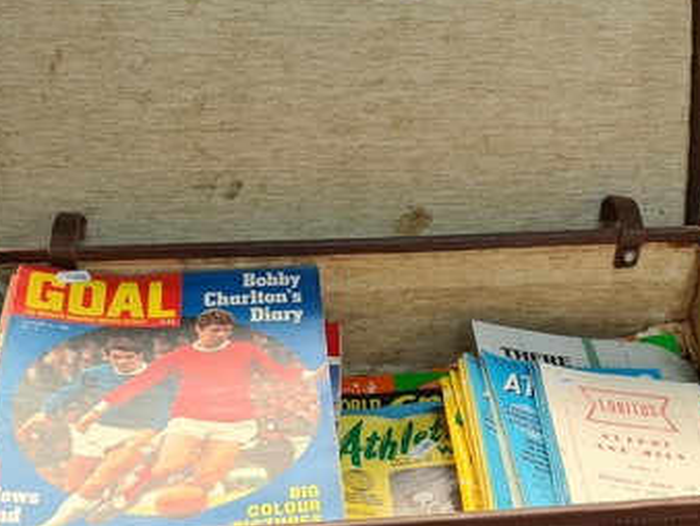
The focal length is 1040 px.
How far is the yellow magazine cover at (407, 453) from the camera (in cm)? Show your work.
Opposite edges: (341, 460), (453, 460)
True span: about 12.2 cm
Apparent span = 453 - 341 = 112 px
Depth = focal length * true span / apparent span = 1040 * 12.2 / 112 = 113.3 cm
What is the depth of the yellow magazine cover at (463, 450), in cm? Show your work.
Opposite edges: (447, 376), (474, 511)
True span: about 14.6 cm
Apparent span = sqrt((474 - 447)^2 + (511 - 376)^2) = 138 px
Depth = focal length * true span / apparent span = 1040 * 14.6 / 138 = 110.0 cm
